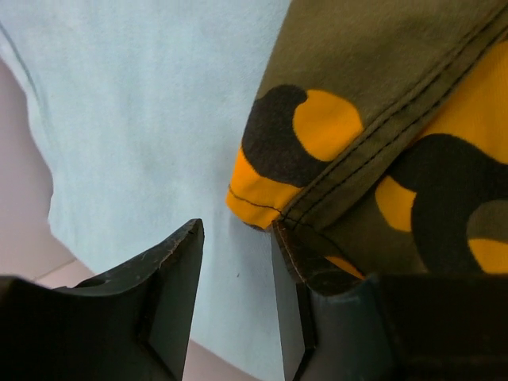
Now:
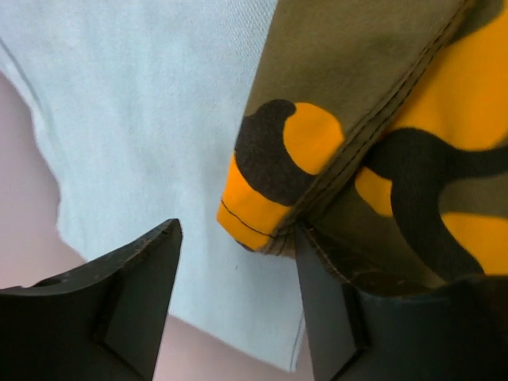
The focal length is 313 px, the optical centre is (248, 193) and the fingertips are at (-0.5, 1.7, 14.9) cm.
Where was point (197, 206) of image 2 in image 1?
[199, 208]
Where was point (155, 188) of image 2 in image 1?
[154, 186]
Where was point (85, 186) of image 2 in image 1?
[78, 180]
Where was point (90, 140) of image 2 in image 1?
[86, 131]
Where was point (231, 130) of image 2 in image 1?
[241, 127]
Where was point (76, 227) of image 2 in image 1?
[67, 222]
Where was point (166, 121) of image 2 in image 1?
[169, 113]
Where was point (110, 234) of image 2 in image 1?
[103, 231]
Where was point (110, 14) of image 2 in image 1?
out of view
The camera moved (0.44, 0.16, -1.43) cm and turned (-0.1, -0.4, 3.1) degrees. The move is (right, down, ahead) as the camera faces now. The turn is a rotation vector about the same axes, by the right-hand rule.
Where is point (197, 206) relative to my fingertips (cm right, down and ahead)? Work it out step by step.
Same point in image 1: (199, 208)
Lens distortion: small
Corrected for the turn = (199, 208) rotated by (0.1, 0.4, -3.1) degrees = (202, 210)
Disparity in x = 202 - 197 = 5 px, too small to triangulate
Depth by eye: about 19.0 cm
Right of the camera = (x - centre x) * depth / focal length = (197 - 248) * 19.0 / 313 = -3.1 cm
Down from the camera = (y - centre y) * depth / focal length = (206 - 193) * 19.0 / 313 = 0.8 cm
From the fingertips = (right, down, depth) - fingertips = (-3.1, 0.8, 19.0) - (-0.5, 1.7, 14.9) = (-2.6, -0.9, 4.1) cm
If I closed now, would that point be between the fingertips? no
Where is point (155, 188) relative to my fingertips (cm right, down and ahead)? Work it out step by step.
Same point in image 1: (154, 186)
Lens distortion: small
Corrected for the turn = (154, 186) rotated by (0.1, 0.4, -3.1) degrees = (156, 190)
Disparity in y = 190 - 188 = 2 px, too small to triangulate
Depth by eye: about 20.4 cm
Right of the camera = (x - centre x) * depth / focal length = (155 - 248) * 20.4 / 313 = -6.1 cm
Down from the camera = (y - centre y) * depth / focal length = (188 - 193) * 20.4 / 313 = -0.3 cm
From the fingertips = (right, down, depth) - fingertips = (-6.1, -0.3, 20.4) - (-0.5, 1.7, 14.9) = (-5.6, -2.0, 5.5) cm
If I closed now, would that point be between the fingertips? no
